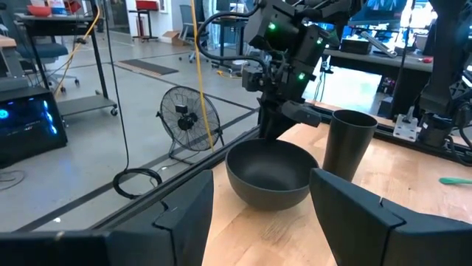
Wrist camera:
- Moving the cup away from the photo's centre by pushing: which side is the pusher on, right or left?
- left
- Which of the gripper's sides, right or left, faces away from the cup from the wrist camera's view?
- left
